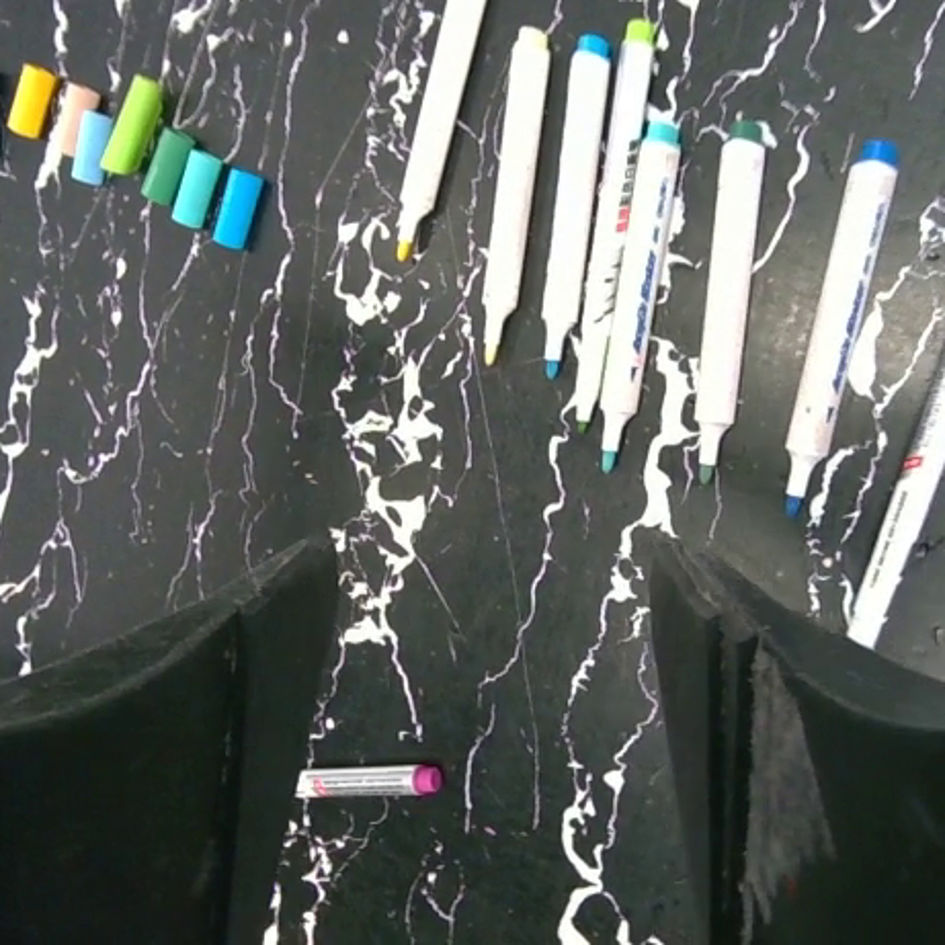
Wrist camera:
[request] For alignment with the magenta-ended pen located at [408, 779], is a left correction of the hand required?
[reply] Yes.
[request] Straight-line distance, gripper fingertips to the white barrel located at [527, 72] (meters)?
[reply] 0.190
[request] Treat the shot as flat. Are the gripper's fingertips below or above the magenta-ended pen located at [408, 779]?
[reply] Above.
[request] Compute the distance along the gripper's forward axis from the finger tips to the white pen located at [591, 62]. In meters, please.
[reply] 0.182
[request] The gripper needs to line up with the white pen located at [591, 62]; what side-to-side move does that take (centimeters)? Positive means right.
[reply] 2.9
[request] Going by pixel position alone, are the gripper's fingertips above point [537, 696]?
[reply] Yes.
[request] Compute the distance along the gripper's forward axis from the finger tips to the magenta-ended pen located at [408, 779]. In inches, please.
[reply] 0.8
